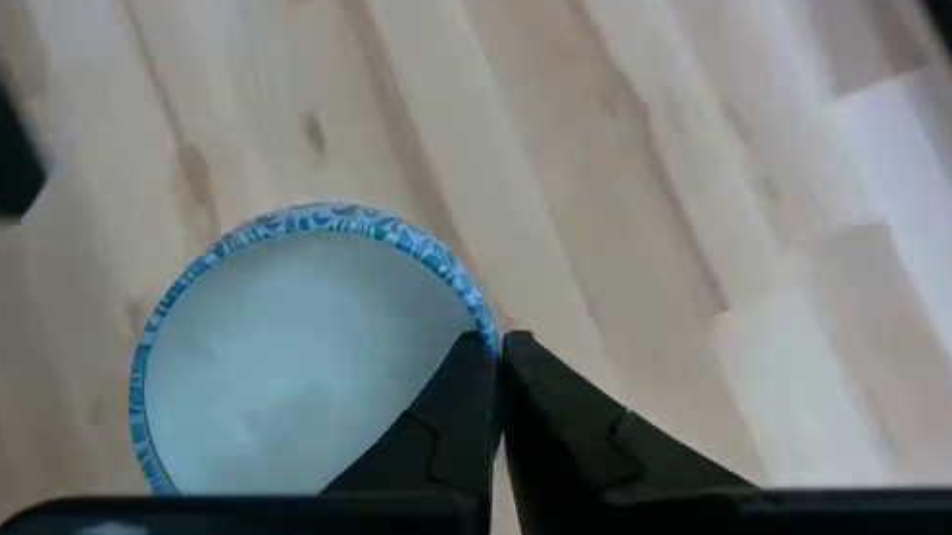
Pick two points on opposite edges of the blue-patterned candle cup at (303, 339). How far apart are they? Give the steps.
Real size ≈ 5.9 cm
Edges: (139, 462), (437, 240)
Apparent size = √((437 - 139)² + (462 - 240)²) = 372 px
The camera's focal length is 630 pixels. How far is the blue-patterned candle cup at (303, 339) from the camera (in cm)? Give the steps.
Depth = focal length × real size / apparent size = 630 × 5.9 / 372 = 10.0 cm
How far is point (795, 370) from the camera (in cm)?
27.2
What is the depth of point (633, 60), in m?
0.294
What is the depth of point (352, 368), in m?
0.109
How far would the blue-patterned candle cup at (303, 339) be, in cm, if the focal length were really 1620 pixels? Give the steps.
Depth = focal length × real size / apparent size = 1620 × 5.9 / 372 = 25.7 cm
